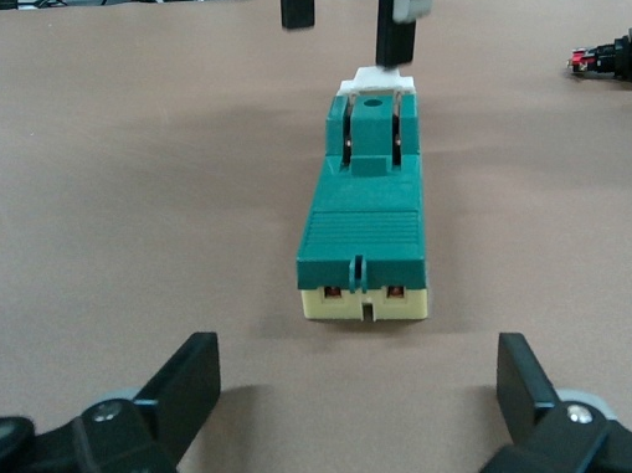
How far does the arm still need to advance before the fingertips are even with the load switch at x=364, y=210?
0.8 inches.
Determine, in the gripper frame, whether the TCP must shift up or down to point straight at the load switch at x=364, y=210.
Up.
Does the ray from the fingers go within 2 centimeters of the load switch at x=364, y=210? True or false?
False.
